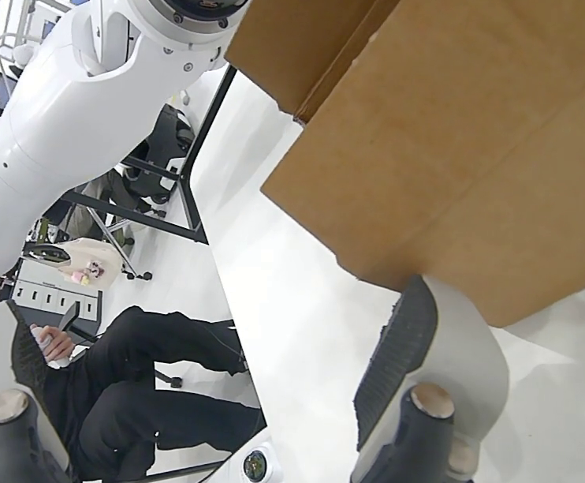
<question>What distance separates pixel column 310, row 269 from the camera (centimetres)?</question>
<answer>About 25.5 centimetres</answer>
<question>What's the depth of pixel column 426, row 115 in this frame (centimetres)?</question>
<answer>About 9.9 centimetres</answer>
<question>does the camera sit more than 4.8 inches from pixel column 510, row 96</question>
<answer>No</answer>
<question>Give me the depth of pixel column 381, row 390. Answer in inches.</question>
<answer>About 3.5 inches</answer>
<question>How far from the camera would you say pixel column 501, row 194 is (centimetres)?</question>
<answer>About 11.2 centimetres</answer>
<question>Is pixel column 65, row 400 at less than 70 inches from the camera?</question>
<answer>Yes</answer>
